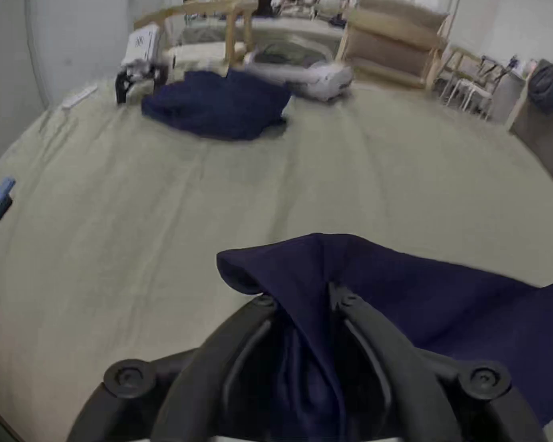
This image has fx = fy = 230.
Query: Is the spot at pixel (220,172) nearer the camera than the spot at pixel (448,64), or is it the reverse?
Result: The spot at pixel (220,172).
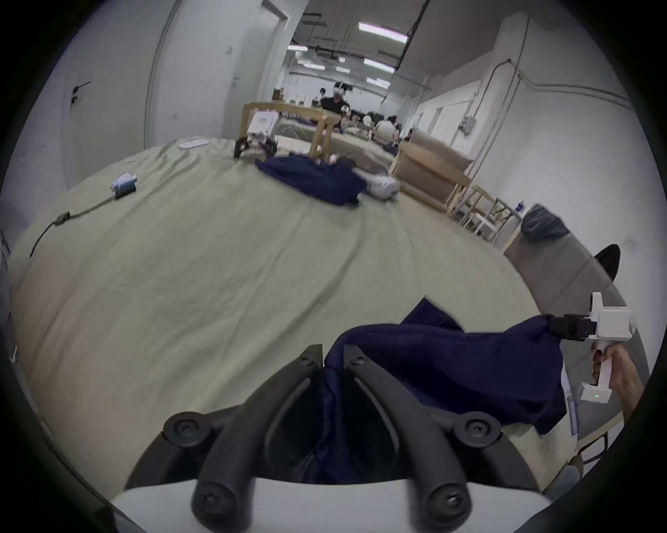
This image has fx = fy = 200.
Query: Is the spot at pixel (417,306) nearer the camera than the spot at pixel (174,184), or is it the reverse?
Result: The spot at pixel (417,306).
